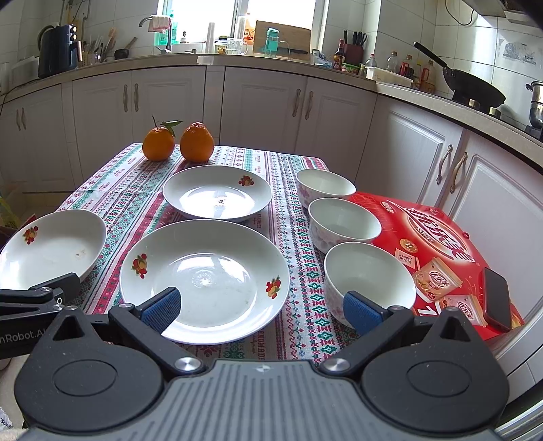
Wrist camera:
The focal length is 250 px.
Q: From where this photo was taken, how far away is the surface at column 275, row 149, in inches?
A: 48.1 inches
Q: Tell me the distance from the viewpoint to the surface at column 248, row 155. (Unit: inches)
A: 25.2 inches
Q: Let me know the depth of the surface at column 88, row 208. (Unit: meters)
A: 0.367 meters
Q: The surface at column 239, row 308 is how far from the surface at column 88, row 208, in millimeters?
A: 327 millimeters
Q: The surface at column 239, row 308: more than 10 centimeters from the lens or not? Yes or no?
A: yes
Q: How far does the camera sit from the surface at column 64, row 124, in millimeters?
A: 976 millimeters
